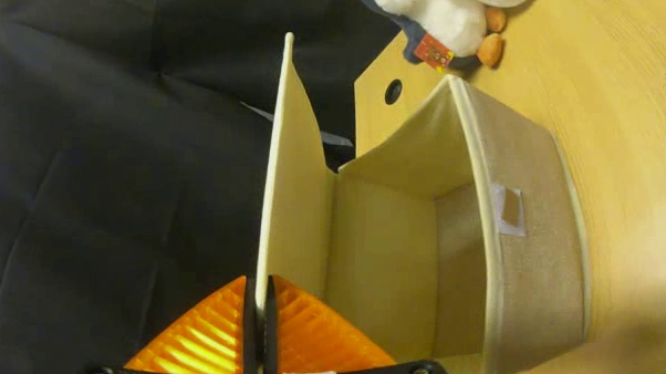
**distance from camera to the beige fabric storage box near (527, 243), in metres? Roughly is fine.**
It's roughly 0.22 metres from the lens.

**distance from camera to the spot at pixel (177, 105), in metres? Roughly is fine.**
It's roughly 0.92 metres from the lens.

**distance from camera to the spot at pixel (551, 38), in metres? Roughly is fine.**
It's roughly 0.36 metres from the lens.

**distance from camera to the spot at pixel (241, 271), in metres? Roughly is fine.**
It's roughly 0.91 metres from the lens.

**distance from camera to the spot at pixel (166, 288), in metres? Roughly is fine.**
It's roughly 0.77 metres from the lens.

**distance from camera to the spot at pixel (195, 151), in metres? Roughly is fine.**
It's roughly 0.92 metres from the lens.

